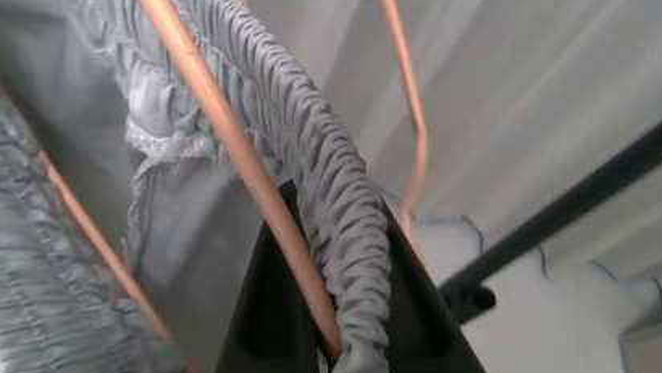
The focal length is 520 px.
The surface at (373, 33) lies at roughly ninety-nine centimetres from the camera.
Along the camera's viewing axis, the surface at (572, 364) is one hundred forty-one centimetres out.
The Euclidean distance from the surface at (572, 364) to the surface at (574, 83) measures seventy-seven centimetres.
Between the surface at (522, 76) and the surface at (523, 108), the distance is eight centimetres.
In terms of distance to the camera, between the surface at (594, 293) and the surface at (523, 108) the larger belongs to the surface at (594, 293).
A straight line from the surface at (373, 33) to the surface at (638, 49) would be forty-six centimetres long.
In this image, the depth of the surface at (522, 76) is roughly one hundred five centimetres.
